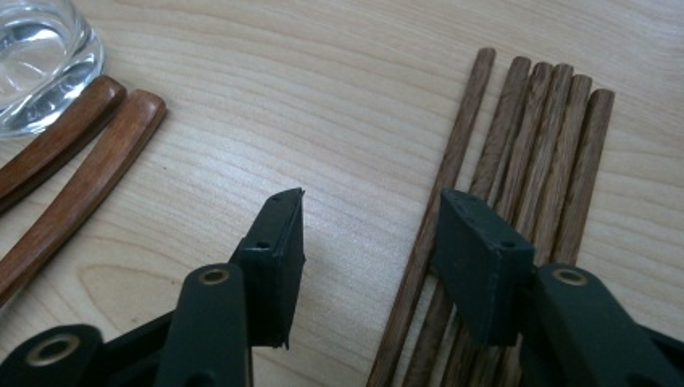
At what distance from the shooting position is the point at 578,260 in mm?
112

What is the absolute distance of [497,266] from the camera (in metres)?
0.068

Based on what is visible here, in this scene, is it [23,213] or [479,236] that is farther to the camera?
[23,213]

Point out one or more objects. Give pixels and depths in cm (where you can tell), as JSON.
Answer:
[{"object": "worktop", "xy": [362, 104], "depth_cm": 13.9}, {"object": "chopsticks", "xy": [525, 162], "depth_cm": 11.9}, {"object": "spoons", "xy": [89, 170], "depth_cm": 12.7}, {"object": "clear drinking glass", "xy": [37, 55]}]

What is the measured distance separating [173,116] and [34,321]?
0.084m

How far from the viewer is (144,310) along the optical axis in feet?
0.371

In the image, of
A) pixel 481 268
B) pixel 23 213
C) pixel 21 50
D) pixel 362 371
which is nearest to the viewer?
pixel 481 268

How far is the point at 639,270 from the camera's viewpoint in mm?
110

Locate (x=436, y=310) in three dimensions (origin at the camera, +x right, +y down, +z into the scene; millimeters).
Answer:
(28, 35, 104)

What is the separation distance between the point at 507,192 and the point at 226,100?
0.112 meters

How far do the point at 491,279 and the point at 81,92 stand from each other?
6.41 inches

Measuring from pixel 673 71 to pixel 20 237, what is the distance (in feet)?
0.833

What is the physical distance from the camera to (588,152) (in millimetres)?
118

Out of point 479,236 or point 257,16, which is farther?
point 257,16

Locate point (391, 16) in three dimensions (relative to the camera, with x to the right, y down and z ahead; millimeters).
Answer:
(23, -79, 156)

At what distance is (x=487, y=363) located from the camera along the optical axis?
0.098 meters

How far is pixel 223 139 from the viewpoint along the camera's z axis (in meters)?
0.136

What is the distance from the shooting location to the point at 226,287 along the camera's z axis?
0.209 feet
